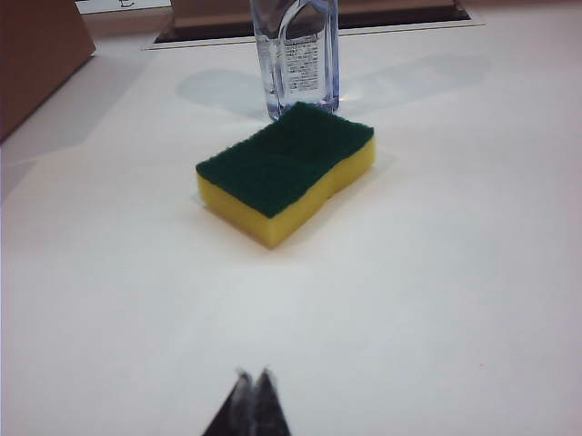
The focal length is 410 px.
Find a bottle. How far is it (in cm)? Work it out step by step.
Position in the image: (296, 54)
Opposite edges: (258, 60), (338, 57)
Size in the image = sqrt((338 - 258)**2 + (60 - 57)**2) = 80 px
Physical size ~ 6.2 cm
Distance from the camera = focal length * physical size / size in the image = 410 * 6.2 / 80 = 31.8 cm
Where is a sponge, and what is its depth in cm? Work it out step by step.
Position in the image: (286, 170)
Opposite edges: (222, 217), (344, 118)
Size in the image = sqrt((344 - 222)**2 + (217 - 118)**2) = 157 px
Physical size ~ 10.8 cm
Distance from the camera = focal length * physical size / size in the image = 410 * 10.8 / 157 = 28.2 cm
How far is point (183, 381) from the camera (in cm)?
19.2
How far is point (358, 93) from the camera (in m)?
0.37
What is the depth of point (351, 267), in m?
0.23
